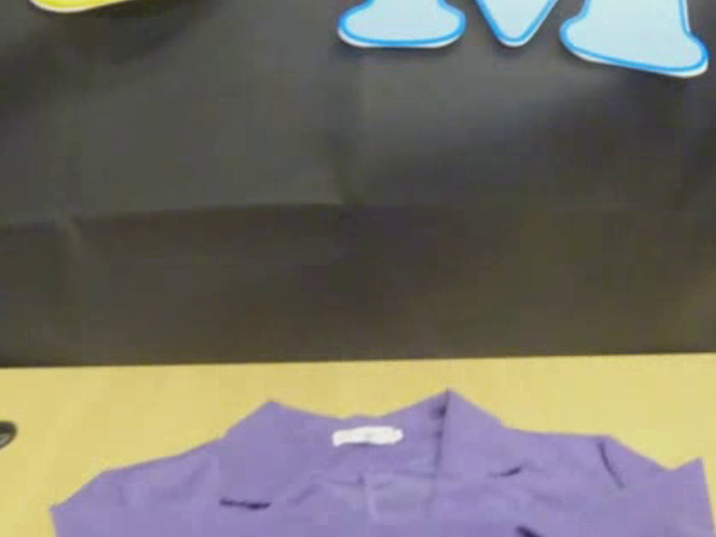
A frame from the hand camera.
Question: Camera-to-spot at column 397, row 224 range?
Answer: 59.1 centimeters

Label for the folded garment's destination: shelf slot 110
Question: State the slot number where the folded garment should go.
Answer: The folded garment should go in slot 110.

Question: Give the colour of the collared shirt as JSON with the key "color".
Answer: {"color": "purple"}

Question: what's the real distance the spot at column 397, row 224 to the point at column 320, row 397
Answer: 22.2 centimeters

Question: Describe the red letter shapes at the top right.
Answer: They're light blue, not red.

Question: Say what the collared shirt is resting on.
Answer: A yellow surface.

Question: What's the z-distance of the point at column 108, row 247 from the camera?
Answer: 60.7 centimeters

